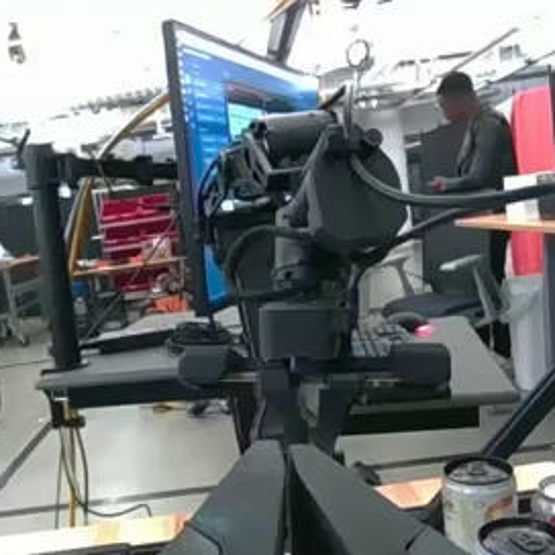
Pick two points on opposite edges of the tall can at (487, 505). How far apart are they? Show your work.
Actual size ≈ 5.3 cm
Endpoints: (443, 505), (515, 505)
Size in the image = 515 - 443 = 72 px
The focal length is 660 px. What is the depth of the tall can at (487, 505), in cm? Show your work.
Distance from the camera = focal length × actual size / size in the image = 660 × 5.3 / 72 = 48.6 cm
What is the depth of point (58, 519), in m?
2.902
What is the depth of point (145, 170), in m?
1.256
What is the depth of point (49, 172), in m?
1.138
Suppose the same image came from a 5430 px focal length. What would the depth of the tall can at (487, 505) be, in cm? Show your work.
Distance from the camera = focal length × actual size / size in the image = 5430 × 5.3 / 72 = 399.7 cm
